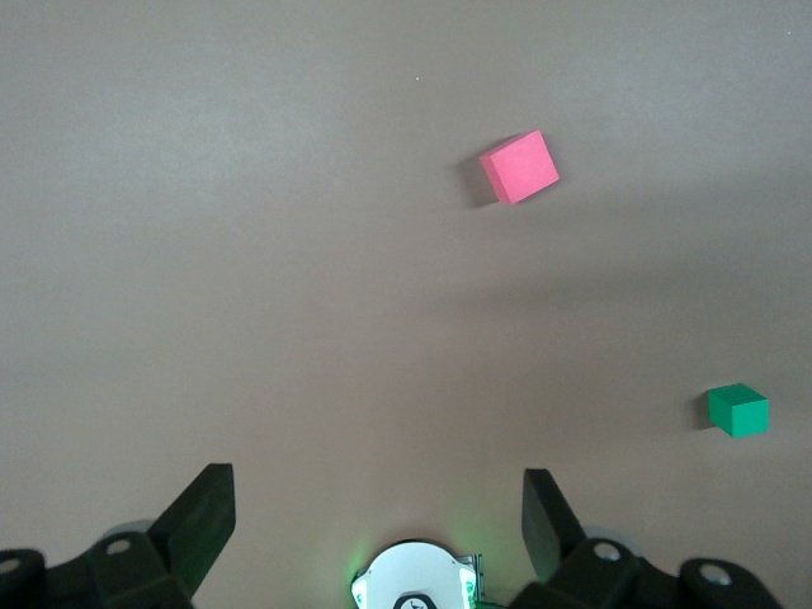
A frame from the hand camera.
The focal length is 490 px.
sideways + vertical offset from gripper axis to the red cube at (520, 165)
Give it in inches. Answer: Right 5.1in, up 7.3in
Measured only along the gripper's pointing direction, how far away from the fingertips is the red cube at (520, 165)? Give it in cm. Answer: 38.7cm
